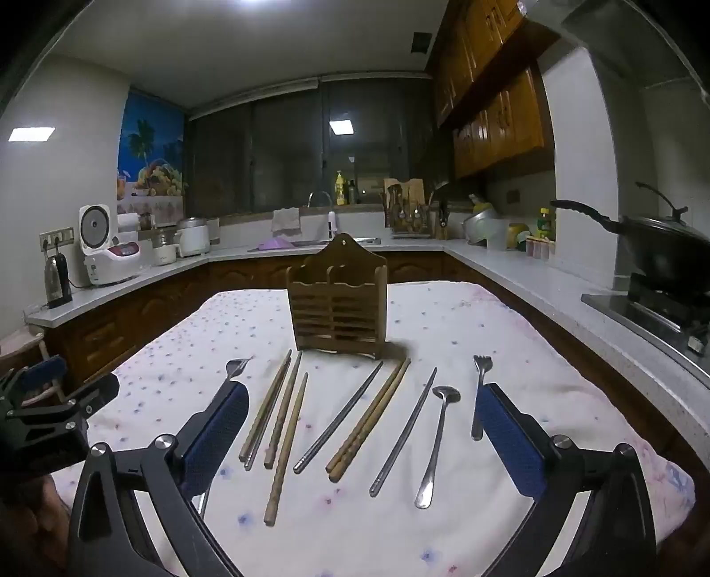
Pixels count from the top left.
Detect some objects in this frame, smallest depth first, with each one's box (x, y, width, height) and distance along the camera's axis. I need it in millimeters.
1. wooden chopstick: [264, 372, 44, 154]; 166 mm
2. metal chopstick: [369, 368, 68, 130]; 196 mm
3. wooden chopstick: [329, 358, 82, 124]; 208 mm
4. wooden chopstick: [264, 352, 39, 118]; 224 mm
5. metal chopstick: [293, 361, 90, 113]; 232 mm
6. metal spoon: [414, 386, 47, 123]; 311 mm
7. metal spoon: [471, 356, 22, 85]; 366 mm
8. metal spoon: [196, 357, 57, 162]; 376 mm
9. wooden utensil holder: [287, 233, 100, 125]; 401 mm
10. yellow bottle: [537, 207, 16, 33]; 1072 mm
11. white rice cooker: [173, 217, 37, 40]; 1614 mm
12. yellow bottle: [335, 170, 12, 36]; 1871 mm

